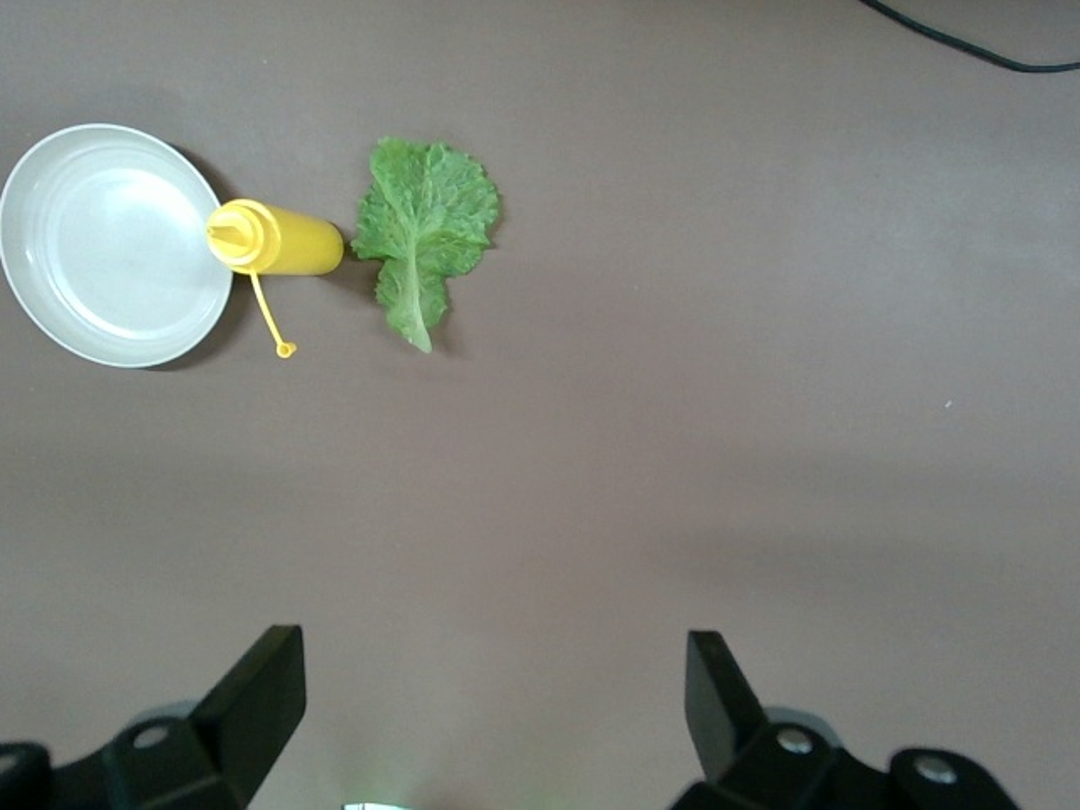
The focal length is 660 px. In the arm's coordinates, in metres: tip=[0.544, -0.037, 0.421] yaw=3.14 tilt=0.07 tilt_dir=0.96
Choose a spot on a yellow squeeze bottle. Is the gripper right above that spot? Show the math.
Yellow squeeze bottle: pixel (289, 240)
Spot straight below the gripper: (545, 393)
Offset right in the picture ≈ -0.173 m
Offset up in the picture ≈ 0.127 m
Picture right, in the arm's axes = (cos(yaw), sin(yaw)) = (cos(3.14), sin(3.14)) = (-1.000, 0.002)
Picture up, in the arm's axes = (-sin(yaw), cos(yaw)) = (-0.002, -1.000)
Move = offset right × picture right + offset up × picture up = -0.173 × (-1.000, 0.002) + 0.127 × (-0.002, -1.000) = (0.173, -0.127) m
New position = tip + move = (0.544, -0.037) + (0.173, -0.127) = (0.717, -0.164) m
Distance to move = √(0.173² + (-0.127)²) = 0.215 m
Lined up (within 0.02 m)? 0.215 ≥ 0.02, so no
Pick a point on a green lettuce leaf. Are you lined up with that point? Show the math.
Green lettuce leaf: pixel (432, 213)
Spot straight below the gripper: (545, 393)
Offset right in the picture ≈ -0.090 m
Offset up in the picture ≈ 0.154 m
Picture right, in the arm's axes = (cos(yaw), sin(yaw)) = (cos(3.14), sin(3.14)) = (-1.000, 0.002)
Picture up, in the arm's axes = (-sin(yaw), cos(yaw)) = (-0.002, -1.000)
Move = offset right × picture right + offset up × picture up = -0.090 × (-1.000, 0.002) + 0.154 × (-0.002, -1.000) = (0.090, -0.154) m
New position = tip + move = (0.544, -0.037) + (0.090, -0.154) = (0.634, -0.191) m
Distance to move = √(0.090² + (-0.154)²) = 0.178 m
Lined up (within 0.02 m)? 0.178 ≥ 0.02, so no
